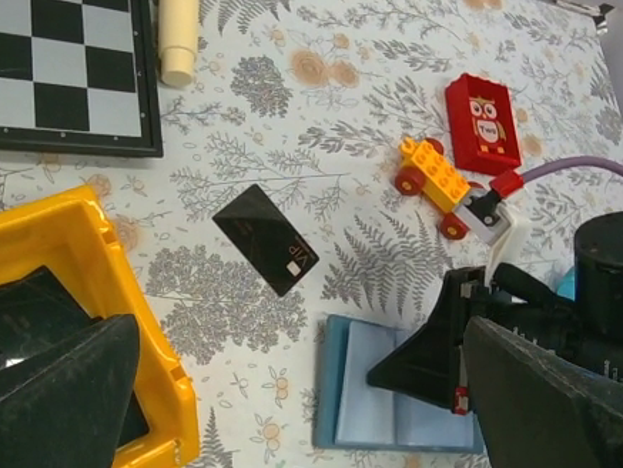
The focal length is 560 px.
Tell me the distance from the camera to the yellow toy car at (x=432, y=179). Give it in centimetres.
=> 54 cm
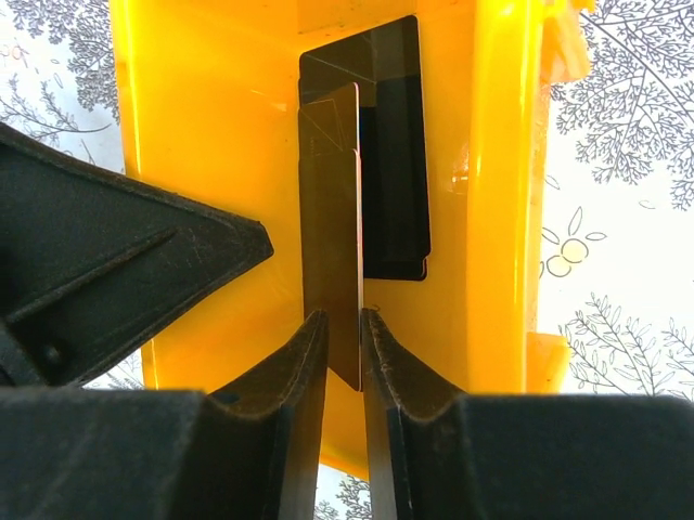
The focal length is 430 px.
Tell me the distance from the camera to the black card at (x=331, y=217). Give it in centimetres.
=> 16 cm
